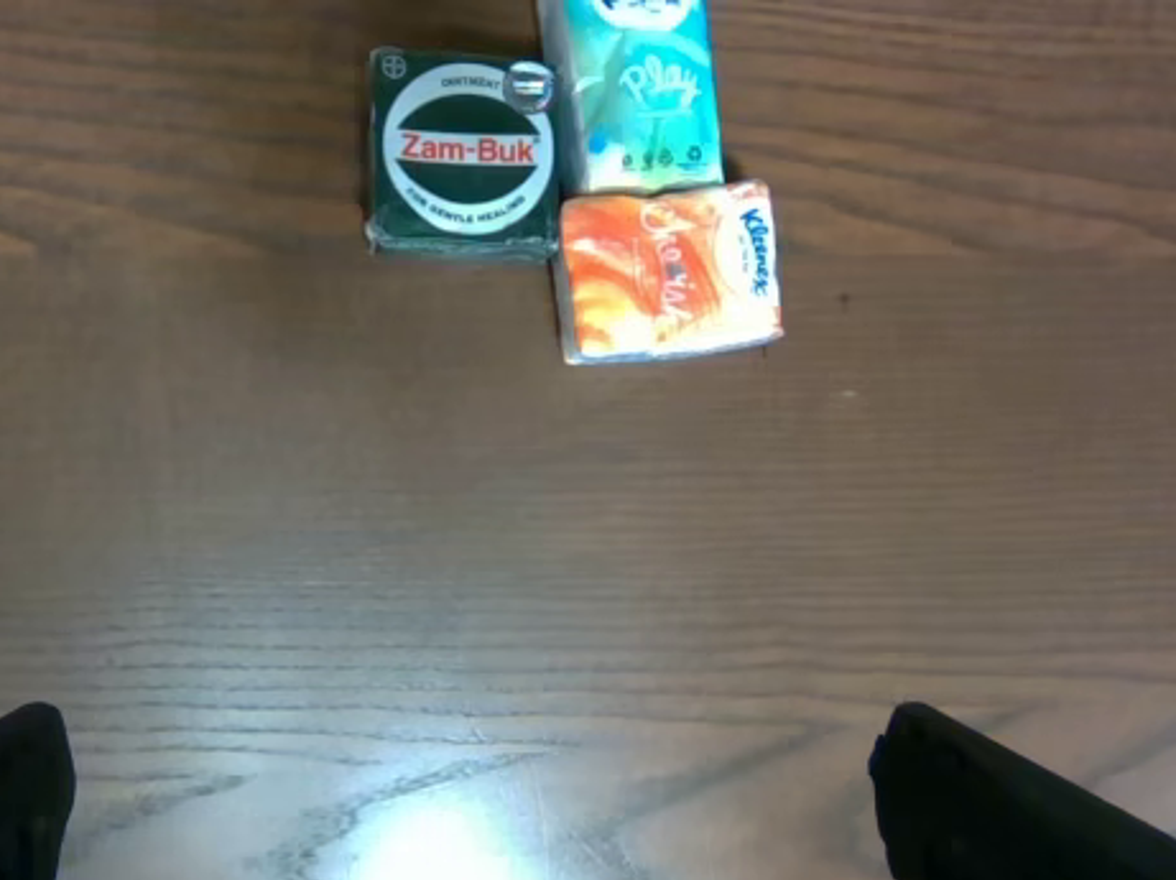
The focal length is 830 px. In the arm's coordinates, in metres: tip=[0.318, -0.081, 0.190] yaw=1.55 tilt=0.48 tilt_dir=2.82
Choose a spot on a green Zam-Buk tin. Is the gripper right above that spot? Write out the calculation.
Green Zam-Buk tin: pixel (465, 169)
Where the gripper would land: (378, 555)
Error right in the picture: about 0.025 m
Error up in the picture: about 0.129 m
Picture right, in the arm's axes = (cos(yaw), sin(yaw)) = (cos(1.55), sin(1.55)) = (0.021, 1.000)
Picture up, in the arm's axes = (-sin(yaw), cos(yaw)) = (-1.000, 0.021)
Move = error right * picture right + error up * picture up = 0.025 * (0.021, 1.000) + 0.129 * (-1.000, 0.021) = (-0.128, 0.028) m
Target = tip + move = (0.318, -0.081) + (-0.128, 0.028) = (0.190, -0.053) m
Distance to move = sqrt((-0.128)^2 + 0.028^2) = 0.131 m
Lined up (within 0.02 m)? 0.131 >= 0.02, so no
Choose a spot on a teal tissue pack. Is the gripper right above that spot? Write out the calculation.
Teal tissue pack: pixel (628, 47)
Where the gripper would land: (378, 555)
Error right in the picture: about 0.078 m
Error up in the picture: about 0.169 m
Picture right, in the arm's axes = (cos(yaw), sin(yaw)) = (cos(1.55), sin(1.55)) = (0.021, 1.000)
Picture up, in the arm's axes = (-sin(yaw), cos(yaw)) = (-1.000, 0.021)
Move = error right * picture right + error up * picture up = 0.078 * (0.021, 1.000) + 0.169 * (-1.000, 0.021) = (-0.167, 0.082) m
Target = tip + move = (0.318, -0.081) + (-0.167, 0.082) = (0.151, 0.001) m
Distance to move = sqrt((-0.167)^2 + 0.082^2) = 0.186 m
Lined up (within 0.02 m)? 0.186 >= 0.02, so no
